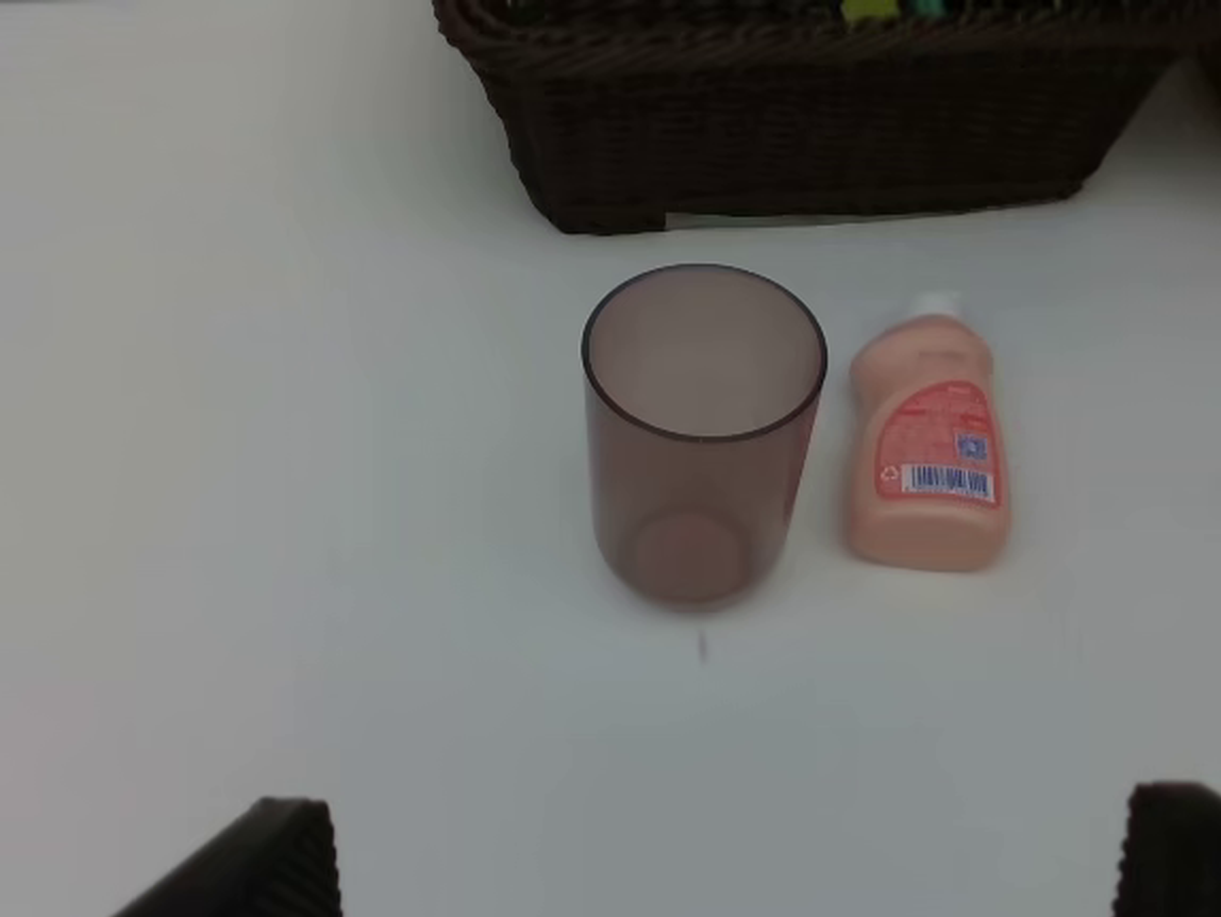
Q1. Would a leftward swipe starting at the pink bottle at [928, 505], as seen by the camera, head toward the mauve cup?
A1. yes

Q2. Placing cropped thumbnails of the pink bottle at [928, 505] and the mauve cup side by side in their original left-to-right order, which would be at the right end, the pink bottle at [928, 505] or the mauve cup?
A2. the pink bottle

